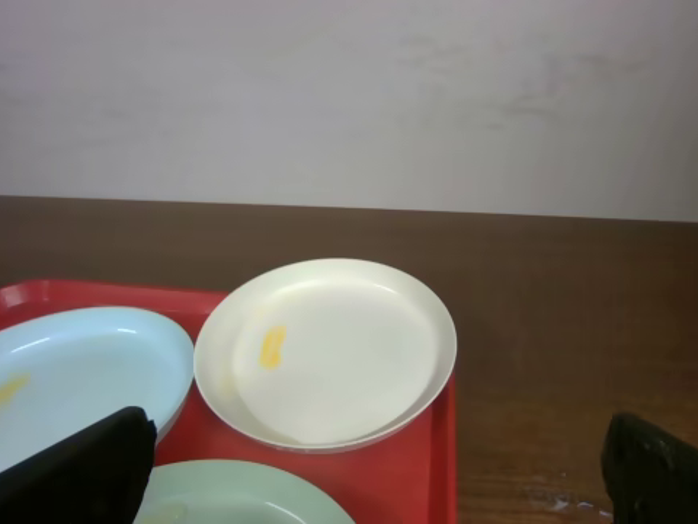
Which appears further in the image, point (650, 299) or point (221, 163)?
point (221, 163)

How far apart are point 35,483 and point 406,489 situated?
0.811 ft

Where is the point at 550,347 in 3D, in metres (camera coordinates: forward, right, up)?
(0.387, 0.170, -0.072)

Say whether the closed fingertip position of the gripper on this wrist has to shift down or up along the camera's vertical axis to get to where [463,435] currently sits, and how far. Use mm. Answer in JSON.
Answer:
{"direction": "down", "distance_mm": 83}

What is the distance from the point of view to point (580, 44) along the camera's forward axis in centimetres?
51.5

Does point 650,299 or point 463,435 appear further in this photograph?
point 650,299

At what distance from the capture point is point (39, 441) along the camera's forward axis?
30.8cm

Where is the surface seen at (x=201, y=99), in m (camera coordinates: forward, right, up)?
(0.606, -0.186, 0.206)

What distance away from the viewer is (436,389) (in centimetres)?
32.0

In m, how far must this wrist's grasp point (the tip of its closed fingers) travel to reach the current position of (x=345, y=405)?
0.242

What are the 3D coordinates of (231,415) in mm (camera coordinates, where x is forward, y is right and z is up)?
(312, -76, -100)

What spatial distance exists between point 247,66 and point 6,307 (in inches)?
14.27

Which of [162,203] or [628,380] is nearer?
[628,380]

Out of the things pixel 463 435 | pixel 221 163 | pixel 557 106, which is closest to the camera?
pixel 463 435

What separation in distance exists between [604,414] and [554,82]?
387mm

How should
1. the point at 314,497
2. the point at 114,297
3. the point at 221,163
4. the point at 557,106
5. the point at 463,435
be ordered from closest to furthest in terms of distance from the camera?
the point at 314,497 → the point at 463,435 → the point at 114,297 → the point at 557,106 → the point at 221,163

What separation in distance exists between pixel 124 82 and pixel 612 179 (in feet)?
2.078

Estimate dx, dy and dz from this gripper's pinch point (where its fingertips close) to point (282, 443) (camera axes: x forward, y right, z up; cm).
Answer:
(20.7, -4.7, -8.0)

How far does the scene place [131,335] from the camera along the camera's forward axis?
38.9cm

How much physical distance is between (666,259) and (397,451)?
40.7 centimetres

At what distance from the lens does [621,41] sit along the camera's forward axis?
0.508 m

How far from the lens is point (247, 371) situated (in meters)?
0.352

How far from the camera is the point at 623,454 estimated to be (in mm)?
85

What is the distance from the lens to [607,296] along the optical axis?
447 millimetres

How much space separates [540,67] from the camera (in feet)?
1.746

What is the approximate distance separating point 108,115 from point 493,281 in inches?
21.03

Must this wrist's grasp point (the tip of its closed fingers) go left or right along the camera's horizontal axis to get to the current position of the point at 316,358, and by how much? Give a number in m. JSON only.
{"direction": "left", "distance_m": 0.030}
